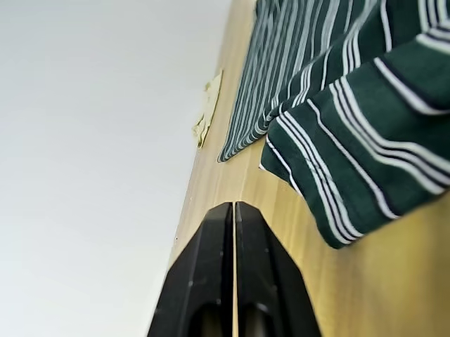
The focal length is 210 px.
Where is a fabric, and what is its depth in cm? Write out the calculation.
Position in the image: (211, 95)
Opposite edges: (196, 141), (217, 75)
Span in pixels = √((217 − 196)² + (141 − 75)²) = 69 px
Real span ≈ 19.2 cm
Distance = focal length × real span / span in pixels = 210 × 19.2 / 69 = 58.4 cm
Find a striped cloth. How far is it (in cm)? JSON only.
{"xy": [346, 78], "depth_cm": 11.2}
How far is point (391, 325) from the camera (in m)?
0.086
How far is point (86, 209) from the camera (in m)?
0.577
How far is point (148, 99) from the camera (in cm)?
65.6
